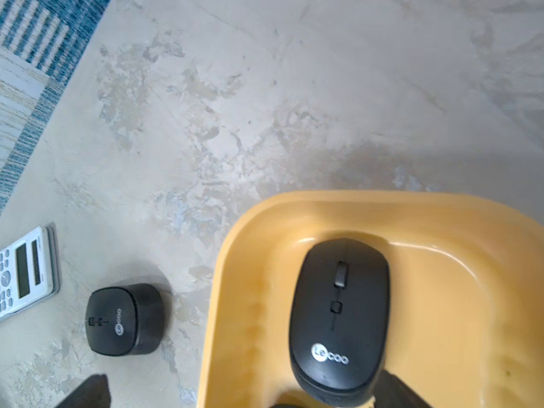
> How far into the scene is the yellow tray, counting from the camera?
about 16.4 centimeters
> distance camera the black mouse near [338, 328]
about 17.5 centimeters
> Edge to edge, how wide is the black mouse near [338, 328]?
about 5.5 centimeters
